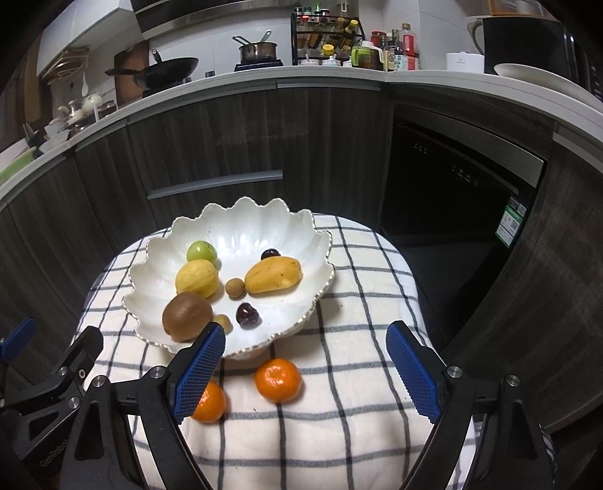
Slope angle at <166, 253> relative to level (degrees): 56
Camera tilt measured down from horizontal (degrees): 38
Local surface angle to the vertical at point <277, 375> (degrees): 87
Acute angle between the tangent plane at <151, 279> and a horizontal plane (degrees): 56
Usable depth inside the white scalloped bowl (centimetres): 6.1
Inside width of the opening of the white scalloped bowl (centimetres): 26.8
